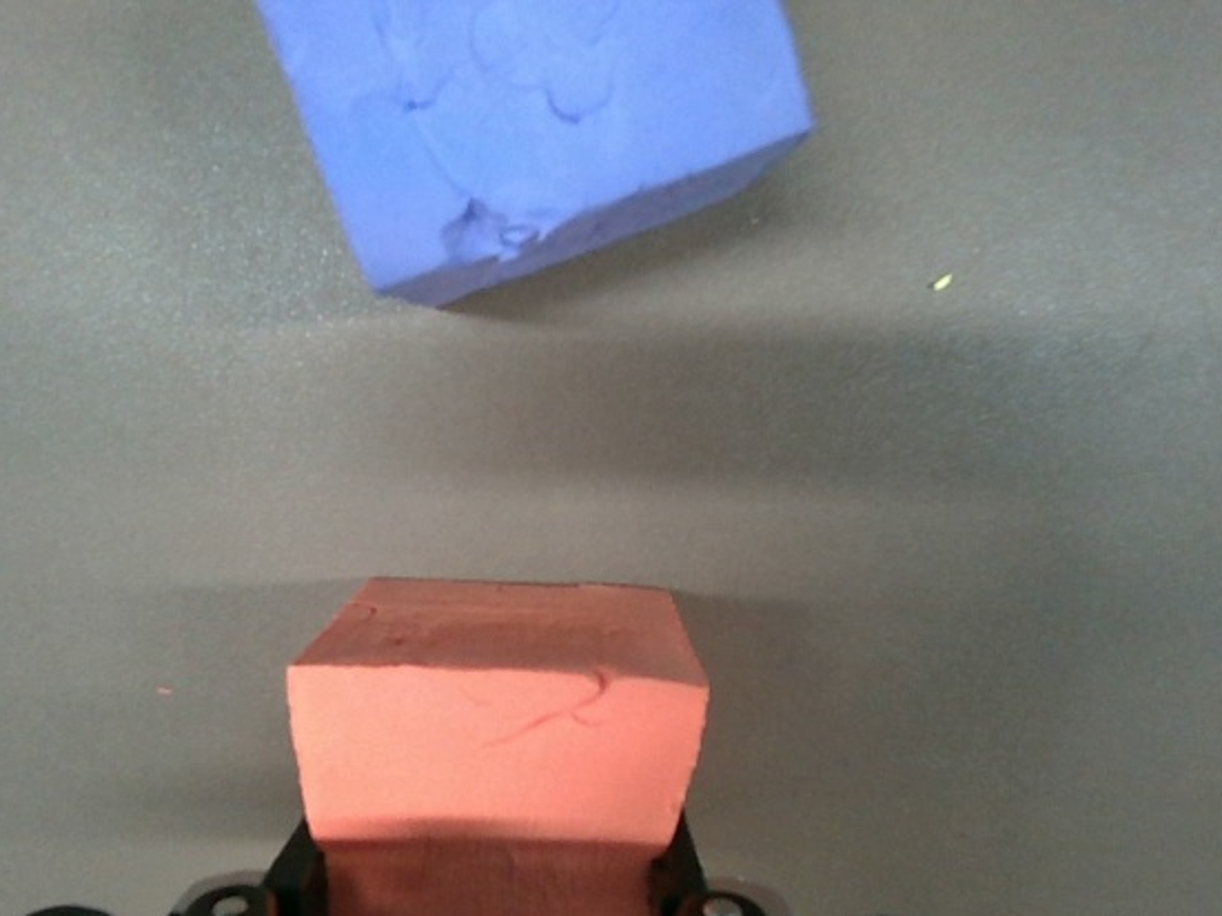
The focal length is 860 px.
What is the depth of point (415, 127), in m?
0.11
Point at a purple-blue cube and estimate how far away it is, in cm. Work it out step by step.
Location: (497, 138)
Opposite edges: (316, 153), (786, 153)
Span in the image = 786 - 316 = 470 px
True span: about 6.2 cm
Depth = focal length * true span / span in the image = 860 * 6.2 / 470 = 11.3 cm
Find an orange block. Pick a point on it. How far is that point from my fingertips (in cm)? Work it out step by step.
Where the fingertips would meet: at (498, 866), depth: about 16.4 cm
Orange block: at (497, 737), depth: about 13.0 cm
Forward = object depth - fingertip depth = 13.0 - 16.4 = -3.4 cm
Right of the fingertips: about 0.2 cm
Down from the fingertips: about -3.3 cm
Distance = sqrt(forward^2 + right^2 + down^2) = sqrt((-3.4)^2 + 0.2^2 + (-3.3)^2) = 4.7 cm
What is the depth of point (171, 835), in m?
0.20
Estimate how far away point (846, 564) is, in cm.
18.0
